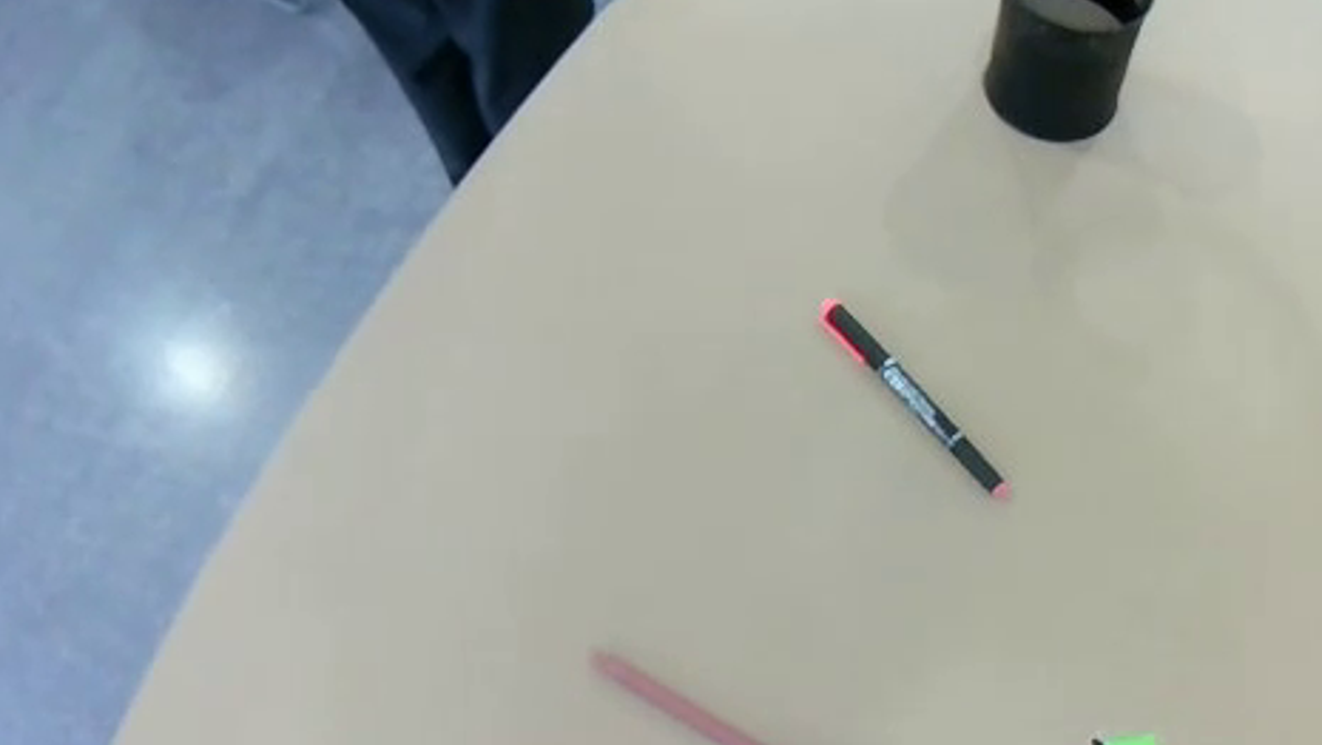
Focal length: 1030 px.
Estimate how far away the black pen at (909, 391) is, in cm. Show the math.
Actual size: about 13.6 cm
Endpoints: (823, 305), (1008, 490)
Size in the image = sqrt((1008 - 823)^2 + (490 - 305)^2) = 262 px
Depth = focal length * actual size / size in the image = 1030 * 13.6 / 262 = 53.5 cm
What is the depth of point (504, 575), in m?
0.511
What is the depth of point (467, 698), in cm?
49.4
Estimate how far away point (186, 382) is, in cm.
165.1
